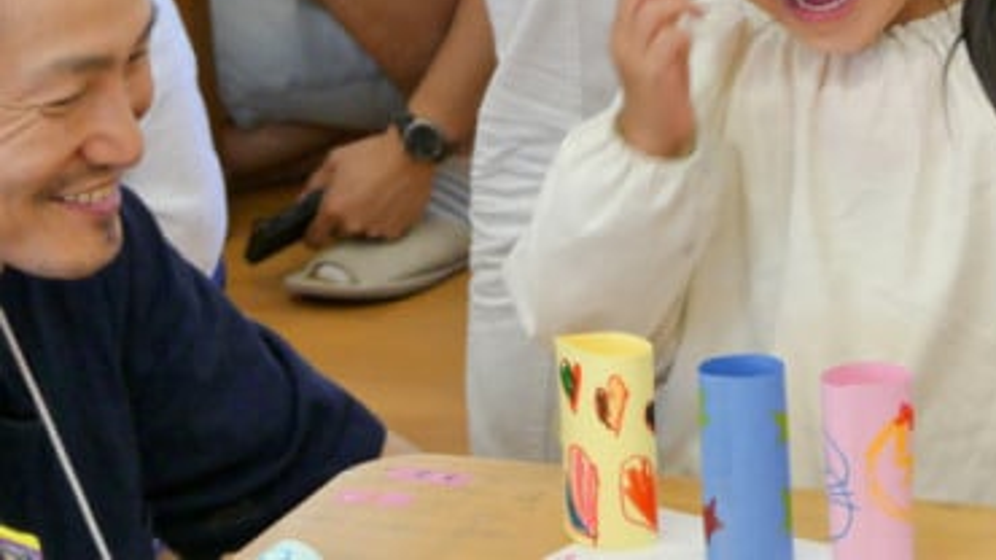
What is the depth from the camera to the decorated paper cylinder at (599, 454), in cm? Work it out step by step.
Edge pixels: (602, 332), (616, 550)
True size across the view ≈ 11.3 cm
Size in pixels = √((616 − 602)² + (550 − 332)²) = 218 px
Focal length ≈ 4260 px
Depth = focal length × true size ÷ size in pixels = 4260 × 11.3 ÷ 218 = 220.8 cm
